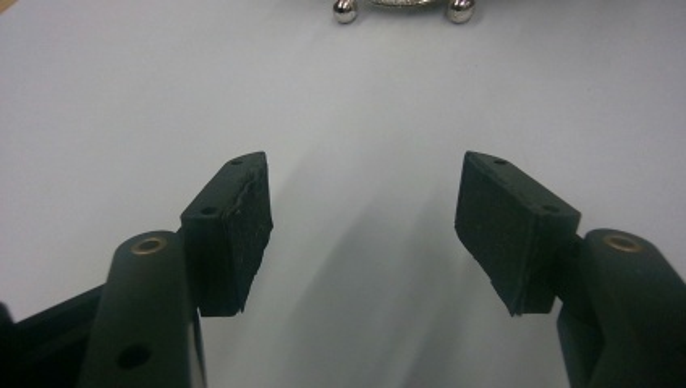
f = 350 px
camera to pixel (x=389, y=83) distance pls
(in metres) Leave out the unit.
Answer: 0.16
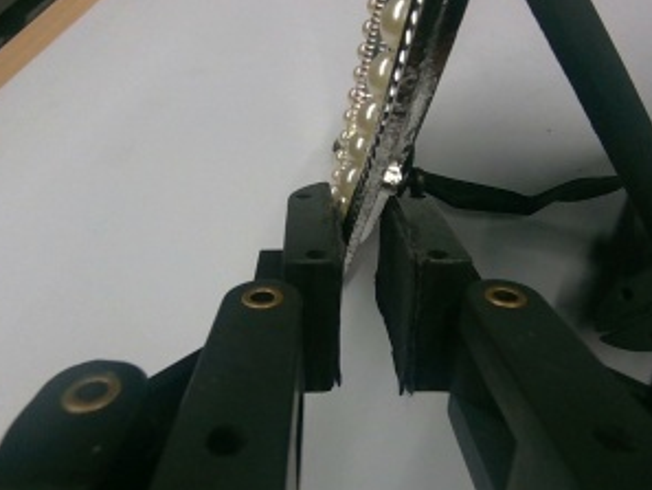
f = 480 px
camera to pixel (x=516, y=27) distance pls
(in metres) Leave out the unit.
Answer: 0.23
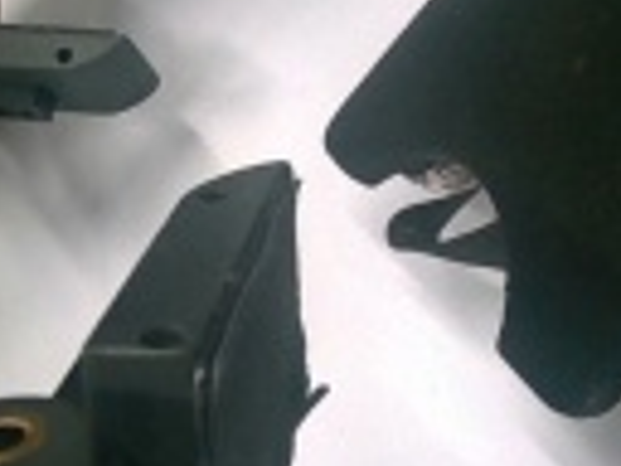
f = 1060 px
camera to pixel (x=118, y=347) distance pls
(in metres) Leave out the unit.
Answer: 0.07
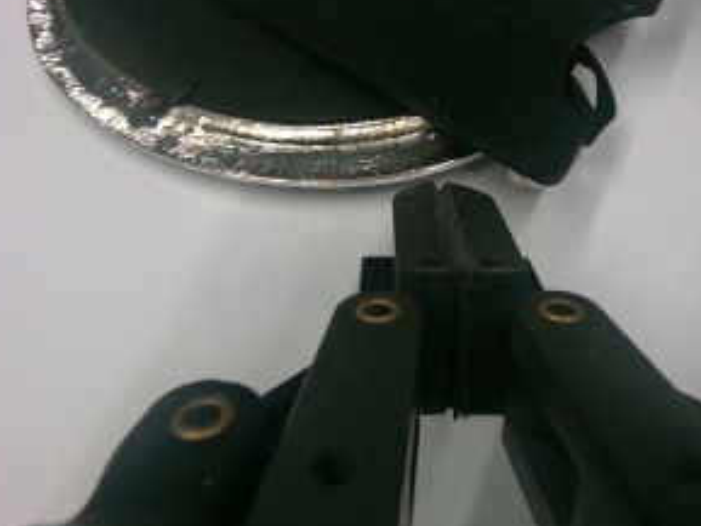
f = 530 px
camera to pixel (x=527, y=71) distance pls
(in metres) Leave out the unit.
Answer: 0.12
